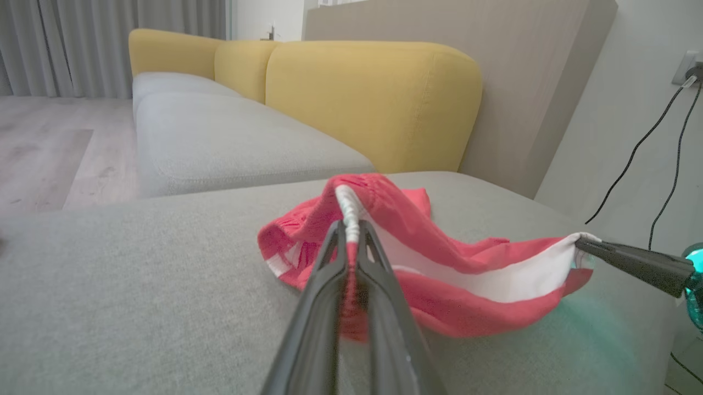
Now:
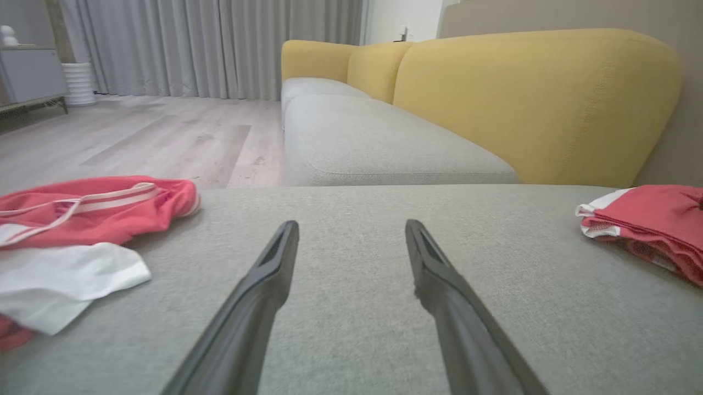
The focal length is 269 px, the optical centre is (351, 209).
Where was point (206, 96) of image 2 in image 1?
[25, 95]
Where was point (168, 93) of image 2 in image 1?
out of view
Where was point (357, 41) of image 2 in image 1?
[223, 35]
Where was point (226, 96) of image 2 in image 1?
[56, 94]
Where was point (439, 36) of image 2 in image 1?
[304, 38]
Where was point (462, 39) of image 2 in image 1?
[321, 43]
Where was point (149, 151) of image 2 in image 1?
out of view
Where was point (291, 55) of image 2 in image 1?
[142, 47]
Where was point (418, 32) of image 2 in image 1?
[284, 32]
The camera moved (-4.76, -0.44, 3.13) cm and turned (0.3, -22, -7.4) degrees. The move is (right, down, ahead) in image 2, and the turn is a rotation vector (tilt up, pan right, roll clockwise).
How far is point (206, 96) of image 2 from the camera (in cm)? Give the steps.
Match in image 1: (25, 95)
Lens distortion: too large to triangulate
Depth ≈ 316.3 cm
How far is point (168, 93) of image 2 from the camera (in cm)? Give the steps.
Match in image 1: out of view, so can't triangulate
Depth ≈ 305.6 cm
